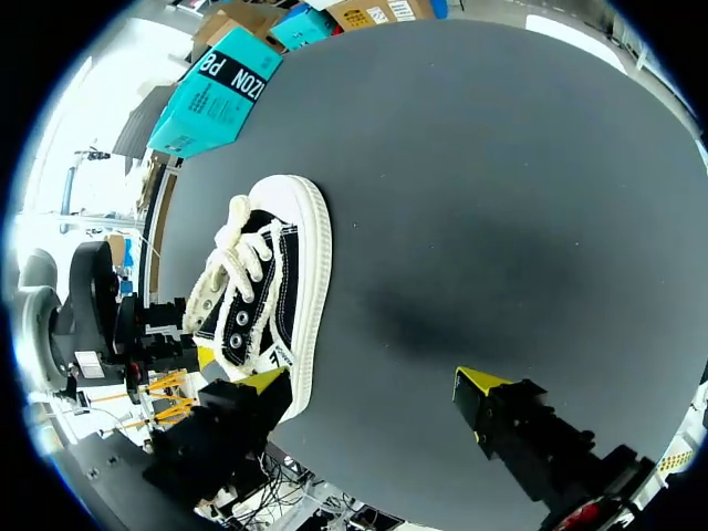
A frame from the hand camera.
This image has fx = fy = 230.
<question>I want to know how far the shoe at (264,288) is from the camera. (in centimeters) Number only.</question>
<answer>17.3</answer>
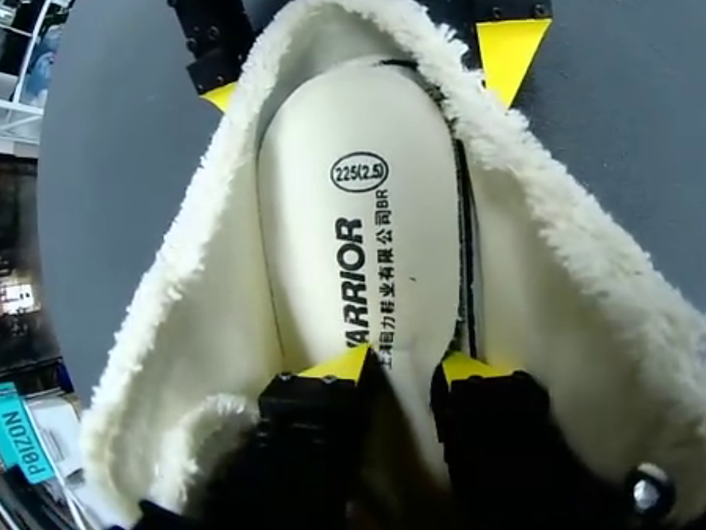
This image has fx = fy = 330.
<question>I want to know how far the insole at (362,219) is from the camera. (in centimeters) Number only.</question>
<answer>9.0</answer>
